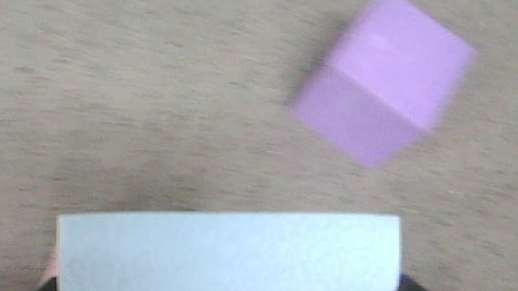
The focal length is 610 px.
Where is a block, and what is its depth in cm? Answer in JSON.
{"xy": [385, 83], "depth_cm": 30.0}
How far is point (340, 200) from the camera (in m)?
0.342
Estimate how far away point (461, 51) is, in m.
0.318
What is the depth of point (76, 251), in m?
0.102
